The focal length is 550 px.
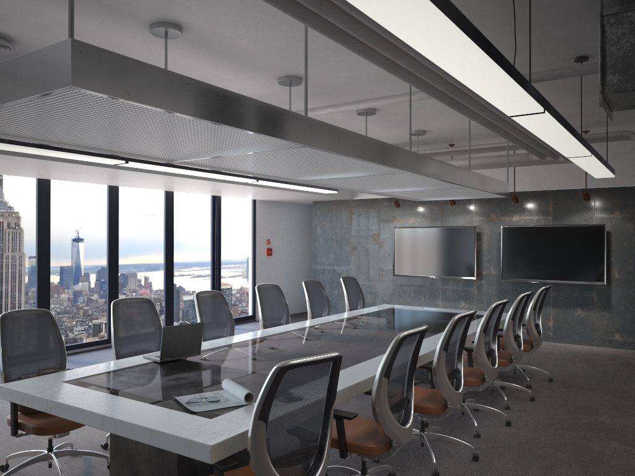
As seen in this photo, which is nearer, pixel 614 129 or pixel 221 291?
pixel 614 129

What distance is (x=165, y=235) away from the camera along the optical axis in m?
9.67

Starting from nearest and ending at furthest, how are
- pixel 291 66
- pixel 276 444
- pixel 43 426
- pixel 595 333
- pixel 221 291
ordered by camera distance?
1. pixel 276 444
2. pixel 43 426
3. pixel 291 66
4. pixel 595 333
5. pixel 221 291

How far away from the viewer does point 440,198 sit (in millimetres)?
8153

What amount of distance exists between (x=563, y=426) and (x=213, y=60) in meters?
4.63

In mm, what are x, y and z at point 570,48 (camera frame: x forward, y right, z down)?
(4757, 2191, -1639)

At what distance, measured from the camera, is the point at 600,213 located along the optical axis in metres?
8.75

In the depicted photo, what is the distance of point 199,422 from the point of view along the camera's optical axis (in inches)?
111

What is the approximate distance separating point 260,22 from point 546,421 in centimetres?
433

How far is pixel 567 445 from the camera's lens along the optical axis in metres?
4.52

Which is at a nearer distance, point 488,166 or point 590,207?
point 488,166

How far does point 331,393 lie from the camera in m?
2.70

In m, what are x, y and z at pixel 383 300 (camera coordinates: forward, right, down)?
(10.87, 1.31, 1.24)

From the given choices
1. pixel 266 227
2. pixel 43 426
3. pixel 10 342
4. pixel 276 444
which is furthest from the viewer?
pixel 266 227

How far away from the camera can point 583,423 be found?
507 centimetres

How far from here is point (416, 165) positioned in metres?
4.99

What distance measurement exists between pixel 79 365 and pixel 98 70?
613 centimetres

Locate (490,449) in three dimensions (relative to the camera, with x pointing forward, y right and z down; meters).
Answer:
(4.45, 1.40, 1.71)

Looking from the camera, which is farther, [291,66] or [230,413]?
[291,66]

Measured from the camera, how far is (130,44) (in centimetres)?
468

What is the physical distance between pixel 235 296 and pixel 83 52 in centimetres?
913

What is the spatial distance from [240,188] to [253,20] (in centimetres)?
488

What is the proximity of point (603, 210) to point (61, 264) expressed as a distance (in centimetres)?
836
